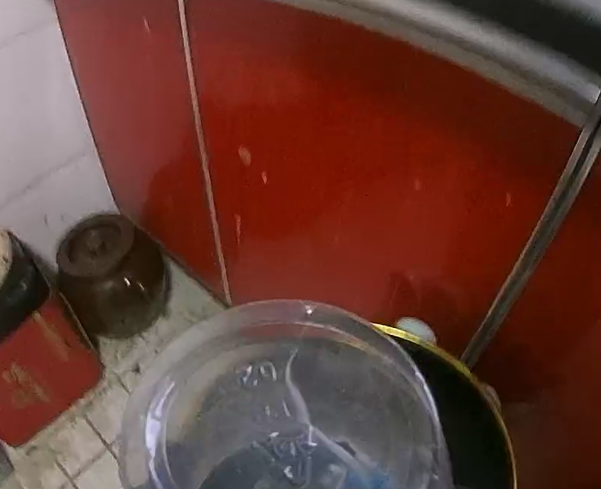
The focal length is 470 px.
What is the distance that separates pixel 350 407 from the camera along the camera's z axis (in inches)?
3.15

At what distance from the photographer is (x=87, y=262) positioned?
780mm

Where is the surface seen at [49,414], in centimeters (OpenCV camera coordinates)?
(-47.4, 30.1, 74.6)

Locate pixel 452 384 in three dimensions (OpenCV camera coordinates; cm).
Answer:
(11.9, 10.4, 33.7)

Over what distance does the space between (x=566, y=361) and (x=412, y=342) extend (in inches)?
5.24

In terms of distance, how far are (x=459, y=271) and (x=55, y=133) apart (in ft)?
2.466

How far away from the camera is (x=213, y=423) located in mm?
82

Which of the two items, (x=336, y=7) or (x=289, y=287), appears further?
(x=289, y=287)

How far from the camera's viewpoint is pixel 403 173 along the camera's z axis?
35.7cm

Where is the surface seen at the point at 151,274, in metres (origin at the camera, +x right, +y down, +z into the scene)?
(-0.277, 0.050, 0.844)

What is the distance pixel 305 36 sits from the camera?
0.343 metres

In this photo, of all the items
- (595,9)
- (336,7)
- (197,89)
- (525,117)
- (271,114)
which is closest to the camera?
(595,9)

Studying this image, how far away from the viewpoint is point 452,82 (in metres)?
0.278

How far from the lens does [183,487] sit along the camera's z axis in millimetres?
76

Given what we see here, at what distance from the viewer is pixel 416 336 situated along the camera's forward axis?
1.249ft

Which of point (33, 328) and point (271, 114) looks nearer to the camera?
point (271, 114)

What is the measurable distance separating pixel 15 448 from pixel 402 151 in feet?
2.810

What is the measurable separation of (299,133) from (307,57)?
3.13 inches

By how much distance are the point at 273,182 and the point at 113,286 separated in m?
0.440

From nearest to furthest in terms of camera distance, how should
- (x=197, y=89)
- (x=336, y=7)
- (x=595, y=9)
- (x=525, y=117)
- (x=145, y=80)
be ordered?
(x=595, y=9) < (x=525, y=117) < (x=336, y=7) < (x=197, y=89) < (x=145, y=80)

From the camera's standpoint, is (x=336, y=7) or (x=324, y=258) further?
(x=324, y=258)

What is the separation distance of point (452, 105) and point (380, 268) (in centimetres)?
19.6

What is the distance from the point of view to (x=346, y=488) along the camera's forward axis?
0.074 metres
